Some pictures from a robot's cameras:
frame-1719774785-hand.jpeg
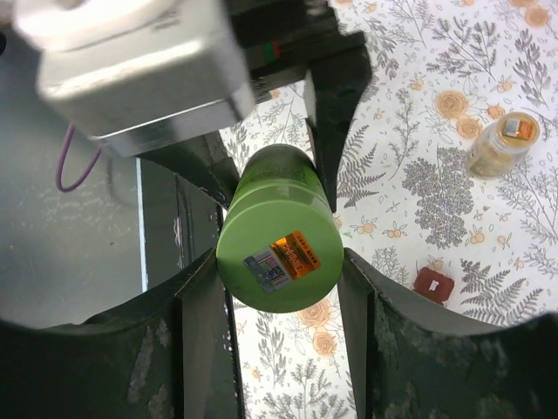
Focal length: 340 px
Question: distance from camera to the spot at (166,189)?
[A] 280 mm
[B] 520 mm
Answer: B

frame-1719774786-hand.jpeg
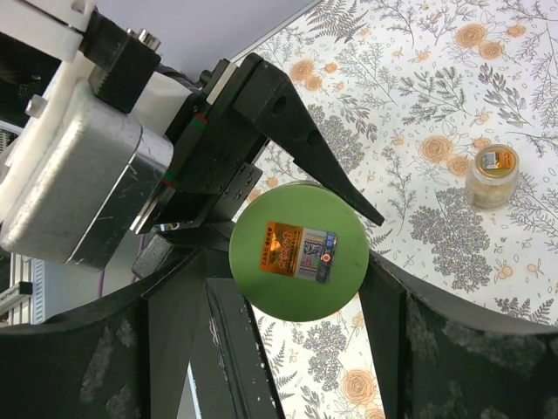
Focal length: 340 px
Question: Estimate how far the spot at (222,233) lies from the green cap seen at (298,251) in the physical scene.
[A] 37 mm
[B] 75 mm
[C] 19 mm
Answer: B

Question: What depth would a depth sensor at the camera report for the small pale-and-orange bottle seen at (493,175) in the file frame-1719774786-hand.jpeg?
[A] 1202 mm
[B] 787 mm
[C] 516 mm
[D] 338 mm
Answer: D

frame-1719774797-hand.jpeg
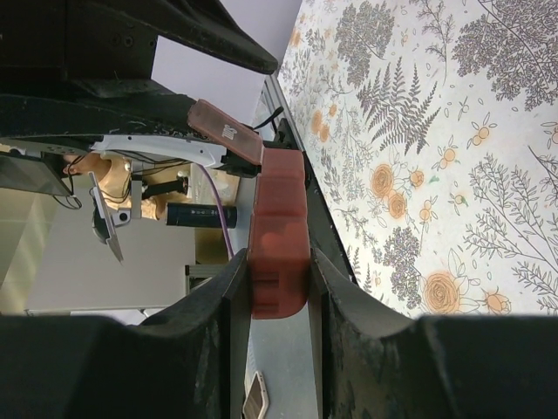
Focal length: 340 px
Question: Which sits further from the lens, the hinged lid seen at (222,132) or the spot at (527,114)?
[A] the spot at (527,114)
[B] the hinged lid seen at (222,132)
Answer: A

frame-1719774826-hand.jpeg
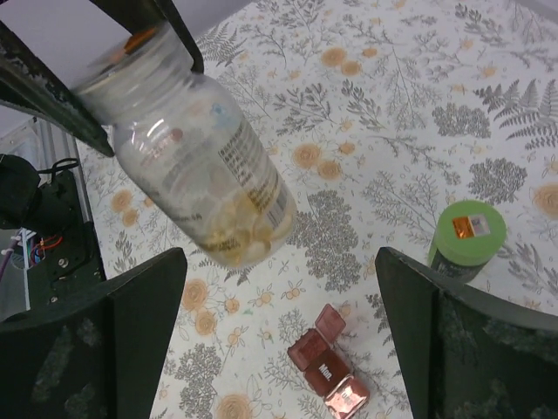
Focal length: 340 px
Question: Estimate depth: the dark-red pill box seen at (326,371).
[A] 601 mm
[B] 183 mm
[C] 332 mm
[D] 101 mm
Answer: C

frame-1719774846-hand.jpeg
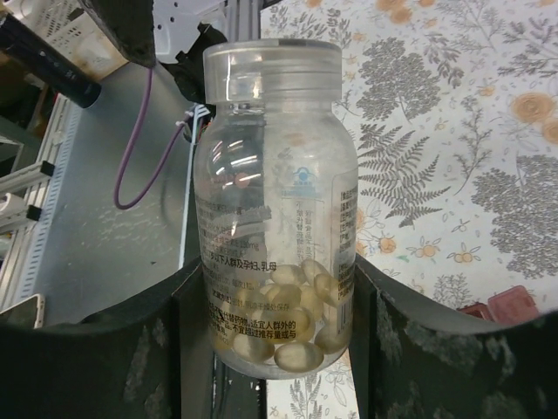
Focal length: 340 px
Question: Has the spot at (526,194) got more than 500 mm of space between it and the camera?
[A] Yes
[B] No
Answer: B

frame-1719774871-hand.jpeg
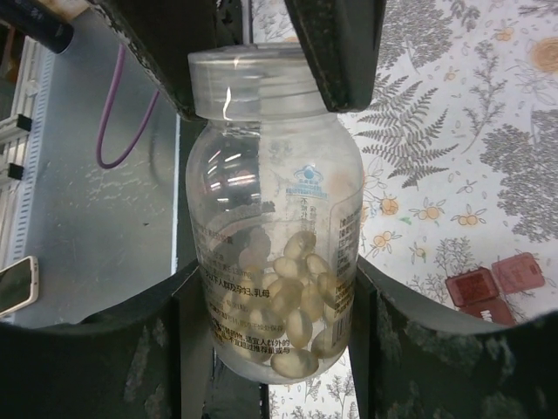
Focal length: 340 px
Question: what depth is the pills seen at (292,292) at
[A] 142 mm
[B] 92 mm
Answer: B

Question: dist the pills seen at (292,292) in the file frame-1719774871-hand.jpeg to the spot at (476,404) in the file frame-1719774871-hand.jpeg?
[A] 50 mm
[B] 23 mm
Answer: A

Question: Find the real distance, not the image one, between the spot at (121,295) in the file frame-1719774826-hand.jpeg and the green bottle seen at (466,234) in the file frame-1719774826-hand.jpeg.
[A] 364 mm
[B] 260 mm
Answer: B

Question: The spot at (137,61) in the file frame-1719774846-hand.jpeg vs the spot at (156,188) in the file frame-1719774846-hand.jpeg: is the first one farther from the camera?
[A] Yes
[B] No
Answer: B

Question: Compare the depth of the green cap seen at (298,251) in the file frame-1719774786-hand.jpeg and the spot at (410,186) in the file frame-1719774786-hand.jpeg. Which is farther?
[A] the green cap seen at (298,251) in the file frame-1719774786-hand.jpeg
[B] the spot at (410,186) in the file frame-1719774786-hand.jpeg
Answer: B

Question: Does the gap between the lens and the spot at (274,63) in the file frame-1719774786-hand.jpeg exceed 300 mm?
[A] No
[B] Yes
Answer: B

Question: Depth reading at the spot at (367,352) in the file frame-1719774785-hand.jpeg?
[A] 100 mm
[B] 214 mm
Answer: A

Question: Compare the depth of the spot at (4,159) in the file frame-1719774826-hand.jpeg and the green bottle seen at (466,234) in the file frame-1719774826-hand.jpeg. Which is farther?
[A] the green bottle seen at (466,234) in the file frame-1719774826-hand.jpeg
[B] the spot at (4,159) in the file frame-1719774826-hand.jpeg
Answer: B

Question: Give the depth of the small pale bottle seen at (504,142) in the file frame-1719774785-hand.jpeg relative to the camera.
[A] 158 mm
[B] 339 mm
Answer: B

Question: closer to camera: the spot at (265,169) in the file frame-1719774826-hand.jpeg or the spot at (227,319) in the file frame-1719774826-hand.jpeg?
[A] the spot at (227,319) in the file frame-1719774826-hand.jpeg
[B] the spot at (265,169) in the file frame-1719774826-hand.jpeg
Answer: B

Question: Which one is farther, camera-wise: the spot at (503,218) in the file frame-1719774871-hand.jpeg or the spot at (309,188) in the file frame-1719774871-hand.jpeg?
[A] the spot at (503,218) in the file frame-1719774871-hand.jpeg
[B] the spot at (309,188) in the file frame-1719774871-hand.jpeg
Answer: A

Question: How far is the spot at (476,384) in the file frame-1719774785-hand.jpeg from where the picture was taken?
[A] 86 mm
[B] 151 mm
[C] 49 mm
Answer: C

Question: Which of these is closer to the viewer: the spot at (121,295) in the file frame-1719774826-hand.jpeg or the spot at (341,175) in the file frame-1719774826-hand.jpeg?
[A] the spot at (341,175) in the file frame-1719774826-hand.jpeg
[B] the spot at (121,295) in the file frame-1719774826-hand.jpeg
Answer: B

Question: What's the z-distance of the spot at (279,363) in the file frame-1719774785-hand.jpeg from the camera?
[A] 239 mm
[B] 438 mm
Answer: B

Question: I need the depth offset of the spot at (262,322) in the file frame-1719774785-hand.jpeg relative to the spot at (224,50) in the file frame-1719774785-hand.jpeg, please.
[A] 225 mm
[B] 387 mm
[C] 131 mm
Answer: B

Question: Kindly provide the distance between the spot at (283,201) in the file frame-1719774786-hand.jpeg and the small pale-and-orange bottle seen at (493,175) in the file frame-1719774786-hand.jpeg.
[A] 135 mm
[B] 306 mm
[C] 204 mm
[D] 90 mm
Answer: B

